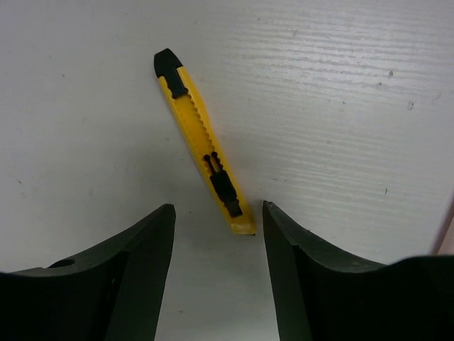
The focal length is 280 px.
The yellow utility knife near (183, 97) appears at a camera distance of 5in.
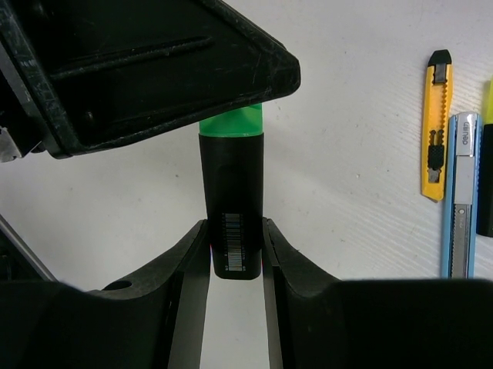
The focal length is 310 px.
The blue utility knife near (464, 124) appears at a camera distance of 8in.
